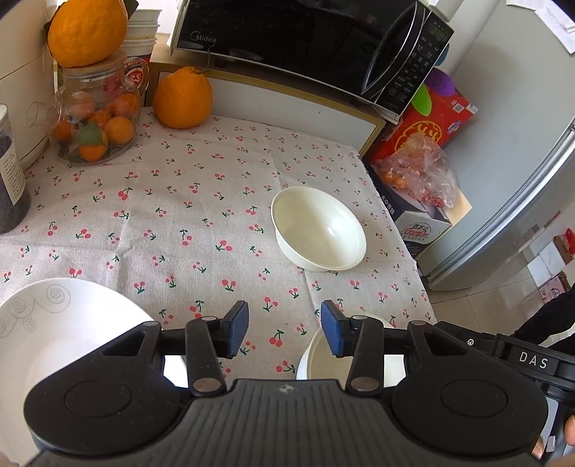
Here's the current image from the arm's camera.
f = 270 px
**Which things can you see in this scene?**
There are white cups, a large white dish, pumpkins, a clear jar of small orange items, a black microwave and a black gripper on or around a patterned table.

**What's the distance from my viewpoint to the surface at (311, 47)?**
approx. 332 mm

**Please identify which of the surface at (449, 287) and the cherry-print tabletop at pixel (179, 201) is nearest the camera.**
the cherry-print tabletop at pixel (179, 201)

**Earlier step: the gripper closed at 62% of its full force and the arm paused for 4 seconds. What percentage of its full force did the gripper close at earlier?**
62% of full force

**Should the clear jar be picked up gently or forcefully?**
Gently

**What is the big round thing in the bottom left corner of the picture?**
A white dish

